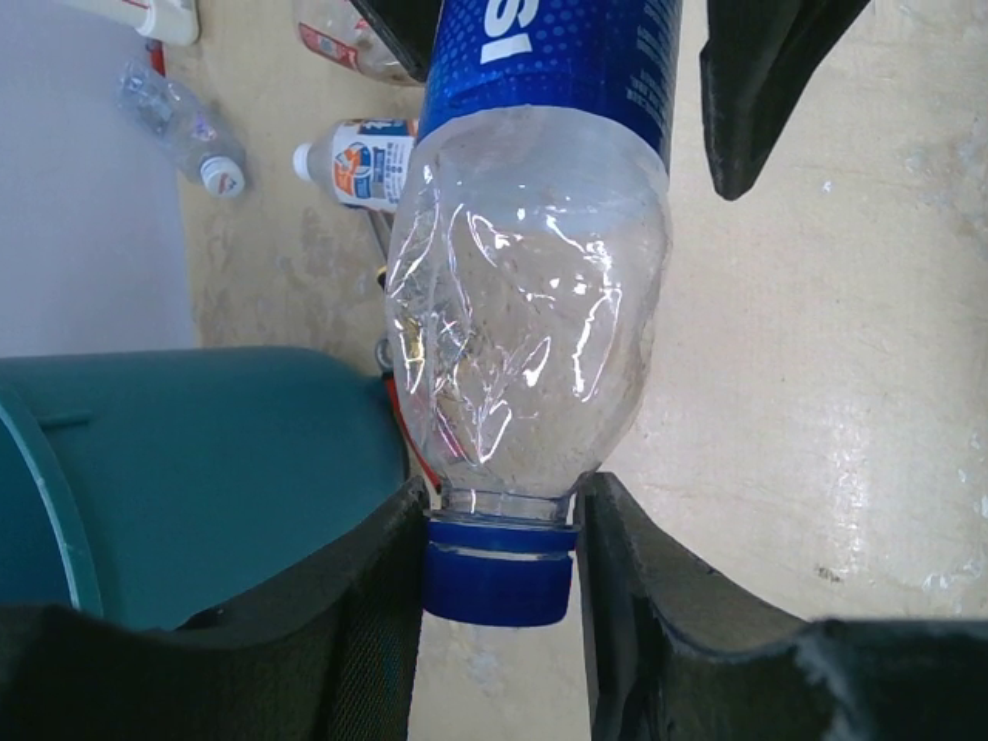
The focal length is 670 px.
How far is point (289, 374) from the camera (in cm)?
48.1
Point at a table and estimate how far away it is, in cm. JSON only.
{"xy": [845, 355], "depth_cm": 38.8}
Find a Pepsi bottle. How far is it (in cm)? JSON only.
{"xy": [536, 309], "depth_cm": 11.9}
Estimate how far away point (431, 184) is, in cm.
12.6
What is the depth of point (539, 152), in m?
0.122
